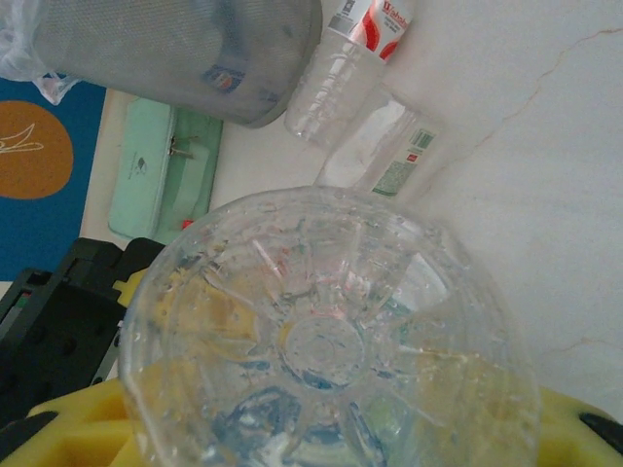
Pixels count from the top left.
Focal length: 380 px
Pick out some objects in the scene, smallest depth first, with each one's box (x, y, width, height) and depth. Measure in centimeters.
- clear plastic package: [314, 87, 129, 111]; 30.9 cm
- mint green box: [108, 98, 115, 146]; 56.4 cm
- blue mat: [0, 79, 105, 201]; 65.5 cm

